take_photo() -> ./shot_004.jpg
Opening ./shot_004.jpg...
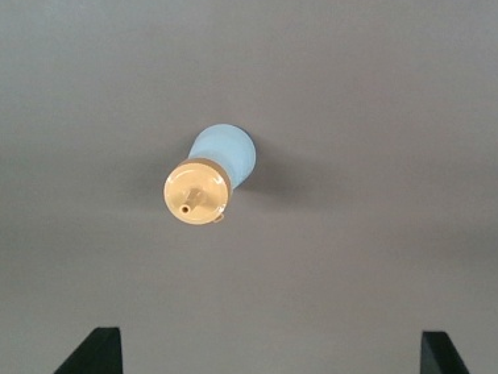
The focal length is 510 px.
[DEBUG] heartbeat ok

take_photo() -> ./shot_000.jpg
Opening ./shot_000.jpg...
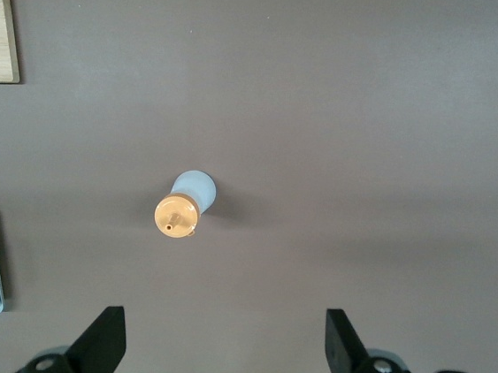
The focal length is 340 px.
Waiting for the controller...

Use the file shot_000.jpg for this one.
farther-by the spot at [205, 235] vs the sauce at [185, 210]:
0.17 metres
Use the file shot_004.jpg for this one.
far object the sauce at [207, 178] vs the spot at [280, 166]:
The spot at [280, 166]
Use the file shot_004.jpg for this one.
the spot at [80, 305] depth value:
0.65 metres
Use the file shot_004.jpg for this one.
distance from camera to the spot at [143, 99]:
0.57 metres
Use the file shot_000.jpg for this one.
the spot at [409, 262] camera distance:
0.58 metres
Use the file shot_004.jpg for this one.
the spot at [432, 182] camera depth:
0.55 metres
